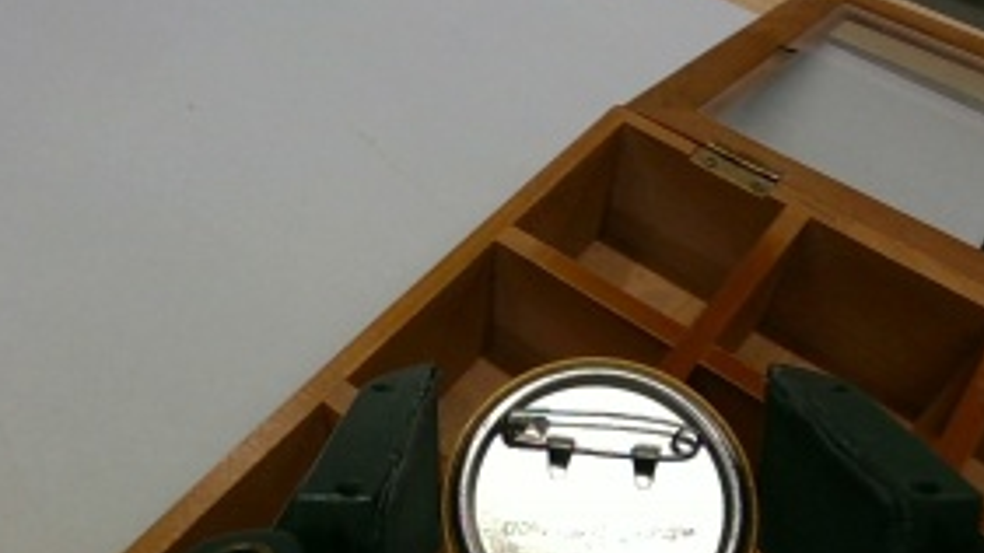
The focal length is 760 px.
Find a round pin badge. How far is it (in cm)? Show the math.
Position in the image: (600, 509)
Opposite edges: (446, 512), (754, 512)
Apparent span = 754 - 446 = 308 px
Real span ≈ 3.6 cm
Depth = focal length * real span / apparent span = 760 * 3.6 / 308 = 8.9 cm
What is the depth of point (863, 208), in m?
0.225
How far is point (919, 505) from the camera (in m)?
0.066
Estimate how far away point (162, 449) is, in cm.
22.4
